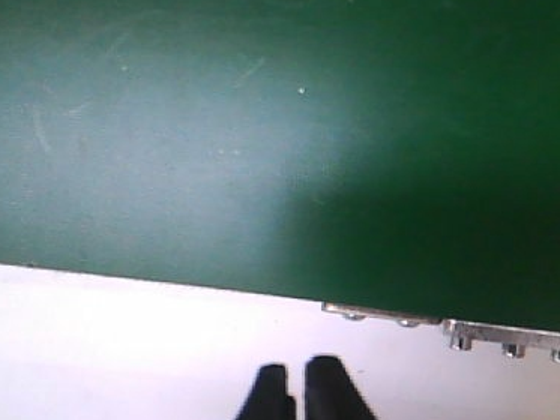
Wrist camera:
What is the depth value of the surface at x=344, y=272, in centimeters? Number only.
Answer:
20.4
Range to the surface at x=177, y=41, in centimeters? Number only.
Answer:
20.7
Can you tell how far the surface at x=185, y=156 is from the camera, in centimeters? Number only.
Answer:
20.8
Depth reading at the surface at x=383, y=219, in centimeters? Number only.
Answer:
20.2
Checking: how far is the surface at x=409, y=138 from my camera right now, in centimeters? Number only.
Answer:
20.1
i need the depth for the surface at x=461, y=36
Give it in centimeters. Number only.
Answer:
20.0
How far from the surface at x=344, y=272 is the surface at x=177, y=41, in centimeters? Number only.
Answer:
7.9
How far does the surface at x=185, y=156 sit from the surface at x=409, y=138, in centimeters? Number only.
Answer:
6.2
